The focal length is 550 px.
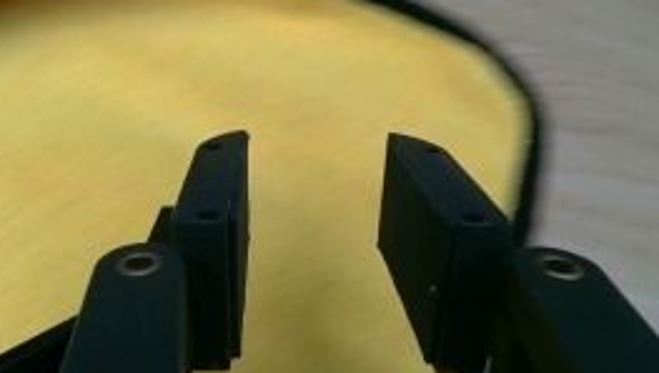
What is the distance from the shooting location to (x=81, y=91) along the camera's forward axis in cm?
16.6

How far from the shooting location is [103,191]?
0.503 feet

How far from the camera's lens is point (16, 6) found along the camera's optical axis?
177 mm

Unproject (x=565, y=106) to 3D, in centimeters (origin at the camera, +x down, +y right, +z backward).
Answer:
(-2.8, 8.0, -19.4)

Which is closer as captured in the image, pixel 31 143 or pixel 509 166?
pixel 31 143

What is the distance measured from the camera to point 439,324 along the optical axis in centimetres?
8.1

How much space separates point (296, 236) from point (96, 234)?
0.06 meters

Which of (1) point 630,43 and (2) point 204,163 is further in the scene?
(1) point 630,43

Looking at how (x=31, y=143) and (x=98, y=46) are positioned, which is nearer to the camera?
(x=31, y=143)

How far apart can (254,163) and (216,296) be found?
0.308 feet

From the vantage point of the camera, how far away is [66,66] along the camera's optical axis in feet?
0.56

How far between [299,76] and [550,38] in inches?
3.82

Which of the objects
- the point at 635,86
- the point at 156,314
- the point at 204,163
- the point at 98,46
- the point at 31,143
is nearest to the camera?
the point at 156,314

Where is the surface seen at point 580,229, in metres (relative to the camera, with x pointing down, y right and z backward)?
(0.012, 0.073, -0.170)

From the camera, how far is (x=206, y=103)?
0.568 ft

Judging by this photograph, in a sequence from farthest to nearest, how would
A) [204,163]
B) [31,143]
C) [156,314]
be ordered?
[31,143]
[204,163]
[156,314]

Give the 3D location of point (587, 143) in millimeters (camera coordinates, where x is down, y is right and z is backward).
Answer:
(-14, 84, -187)

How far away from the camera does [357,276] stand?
156 millimetres

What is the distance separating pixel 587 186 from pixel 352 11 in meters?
0.10

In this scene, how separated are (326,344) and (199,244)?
82mm

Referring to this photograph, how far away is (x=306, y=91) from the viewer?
18.2 cm

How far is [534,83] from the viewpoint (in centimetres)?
19.7

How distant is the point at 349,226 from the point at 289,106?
4.5cm
